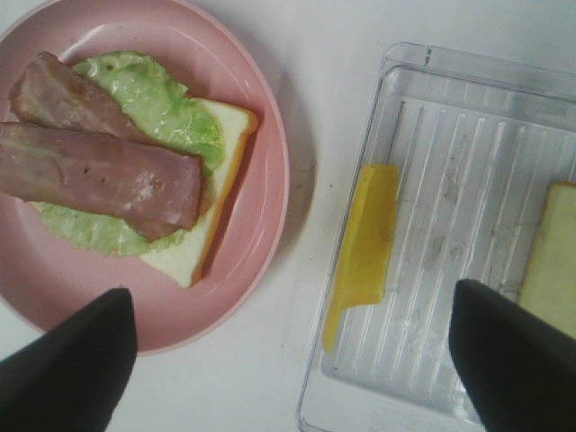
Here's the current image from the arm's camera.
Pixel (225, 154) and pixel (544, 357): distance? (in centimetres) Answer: 20.3 cm
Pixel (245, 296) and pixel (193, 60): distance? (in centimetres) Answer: 14.6 cm
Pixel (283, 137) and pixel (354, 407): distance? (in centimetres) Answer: 17.0 cm
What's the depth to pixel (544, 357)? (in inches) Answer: 3.2 in
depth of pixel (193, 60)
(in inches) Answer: 10.9 in
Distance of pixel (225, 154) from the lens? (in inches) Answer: 10.2 in
